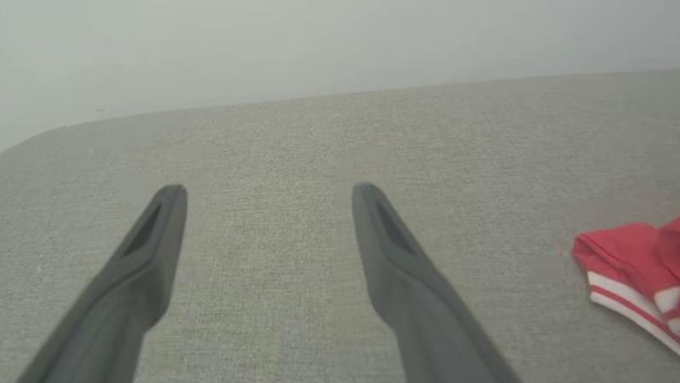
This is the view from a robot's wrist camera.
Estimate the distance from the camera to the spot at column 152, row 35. 589 mm.
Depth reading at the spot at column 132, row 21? About 575 mm.
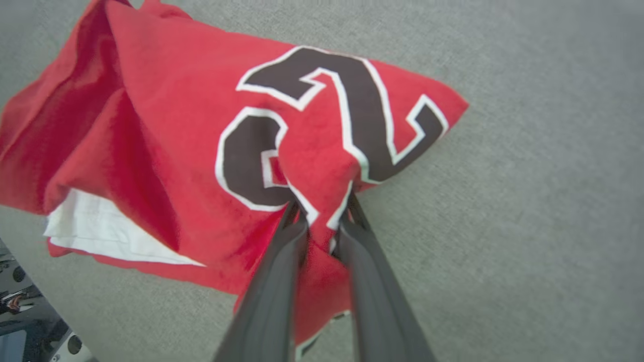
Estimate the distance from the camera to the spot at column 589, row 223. 144 mm.
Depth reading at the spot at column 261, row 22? About 174 mm.
